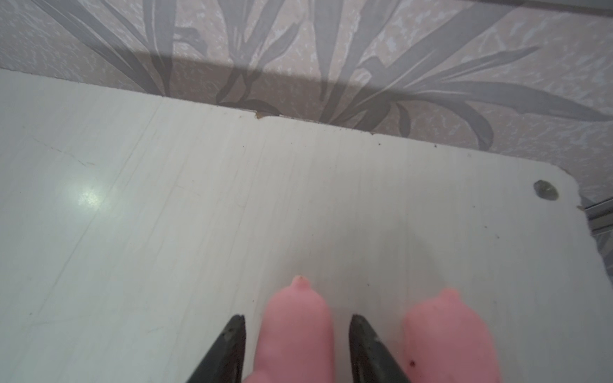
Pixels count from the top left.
Operator: Report the depth value at the pink pig at (296, 335). Roughly is fine.
Robot: 8 centimeters
Operator: Depth check: which is nearer the camera, pixel (452, 355) or pixel (24, 201)?
Robot: Pixel (452, 355)
Operator: How much more remote from the camera is pixel (132, 286) than pixel (223, 342)? Roughly is fine.
Robot: 3 centimeters
Operator: Depth estimate for pixel (59, 254), please. Roughly is fine.
Robot: 12 centimeters
